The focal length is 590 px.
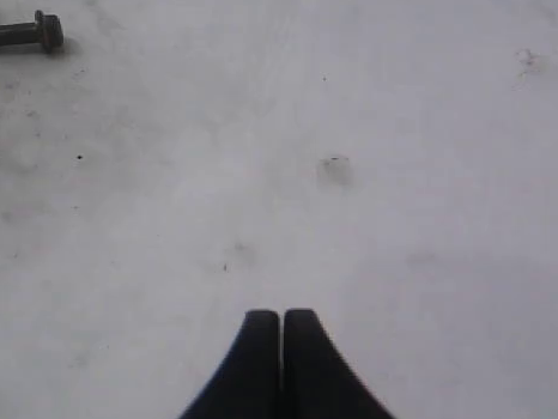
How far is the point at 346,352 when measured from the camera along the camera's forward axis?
21.6cm

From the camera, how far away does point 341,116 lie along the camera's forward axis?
0.292 meters

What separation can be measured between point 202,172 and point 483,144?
0.139 metres

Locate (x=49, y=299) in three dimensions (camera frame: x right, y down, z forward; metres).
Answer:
(-0.083, 0.033, 0.216)

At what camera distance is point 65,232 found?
23.3cm

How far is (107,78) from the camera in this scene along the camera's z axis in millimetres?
289

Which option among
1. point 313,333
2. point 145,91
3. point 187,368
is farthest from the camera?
point 145,91

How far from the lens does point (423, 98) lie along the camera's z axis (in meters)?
0.307

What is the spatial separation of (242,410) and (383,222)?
182mm

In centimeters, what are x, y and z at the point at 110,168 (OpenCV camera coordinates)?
(-7.3, -1.8, 25.5)

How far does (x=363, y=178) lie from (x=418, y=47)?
0.363 ft

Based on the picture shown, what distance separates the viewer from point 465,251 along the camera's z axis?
25.0 centimetres

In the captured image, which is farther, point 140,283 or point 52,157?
point 52,157

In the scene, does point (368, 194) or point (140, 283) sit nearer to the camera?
point (140, 283)

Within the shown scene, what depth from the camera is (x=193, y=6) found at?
333 millimetres

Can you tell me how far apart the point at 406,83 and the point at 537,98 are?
0.234ft

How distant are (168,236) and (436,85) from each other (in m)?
0.170

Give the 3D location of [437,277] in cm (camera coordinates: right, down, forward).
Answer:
(6.4, 2.7, 24.0)

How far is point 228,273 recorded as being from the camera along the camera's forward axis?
231 millimetres

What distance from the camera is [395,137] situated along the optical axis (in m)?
0.287

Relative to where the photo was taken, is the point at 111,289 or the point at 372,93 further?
the point at 372,93

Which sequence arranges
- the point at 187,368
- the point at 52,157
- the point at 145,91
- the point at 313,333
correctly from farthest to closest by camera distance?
the point at 145,91
the point at 52,157
the point at 187,368
the point at 313,333

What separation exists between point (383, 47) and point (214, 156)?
0.128 m
